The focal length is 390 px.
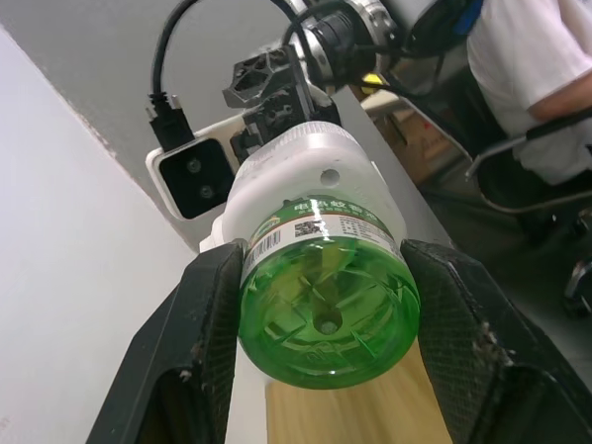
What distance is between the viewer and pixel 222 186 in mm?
231

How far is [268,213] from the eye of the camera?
11.5cm

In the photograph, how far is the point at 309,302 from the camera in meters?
0.085

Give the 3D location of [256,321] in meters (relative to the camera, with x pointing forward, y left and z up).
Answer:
(0.085, 0.009, -0.022)

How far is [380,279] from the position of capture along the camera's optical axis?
82 millimetres

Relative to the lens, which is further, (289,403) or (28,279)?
(289,403)

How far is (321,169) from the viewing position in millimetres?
109

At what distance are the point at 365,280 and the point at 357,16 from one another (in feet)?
0.874

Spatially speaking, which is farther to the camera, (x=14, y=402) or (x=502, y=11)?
(x=502, y=11)

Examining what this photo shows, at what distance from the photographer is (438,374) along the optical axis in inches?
3.08

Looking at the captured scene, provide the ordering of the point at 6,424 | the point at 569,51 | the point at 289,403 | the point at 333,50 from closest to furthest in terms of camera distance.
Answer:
the point at 6,424 → the point at 333,50 → the point at 289,403 → the point at 569,51

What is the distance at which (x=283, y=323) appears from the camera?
3.40 inches

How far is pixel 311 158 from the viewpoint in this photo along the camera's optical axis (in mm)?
109

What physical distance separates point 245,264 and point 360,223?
28mm

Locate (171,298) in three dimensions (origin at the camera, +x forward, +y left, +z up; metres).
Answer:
(0.072, 0.023, -0.014)

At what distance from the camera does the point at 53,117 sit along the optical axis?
0.555 meters

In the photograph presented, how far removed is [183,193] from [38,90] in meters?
0.506

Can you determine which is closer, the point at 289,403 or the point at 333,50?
the point at 333,50

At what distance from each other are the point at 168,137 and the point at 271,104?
0.073 metres

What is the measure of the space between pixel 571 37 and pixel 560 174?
0.296 m

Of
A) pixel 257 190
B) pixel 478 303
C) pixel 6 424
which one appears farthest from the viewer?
pixel 6 424

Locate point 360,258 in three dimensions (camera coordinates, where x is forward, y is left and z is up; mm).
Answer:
(80, -13, -7)

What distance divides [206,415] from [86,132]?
0.673m
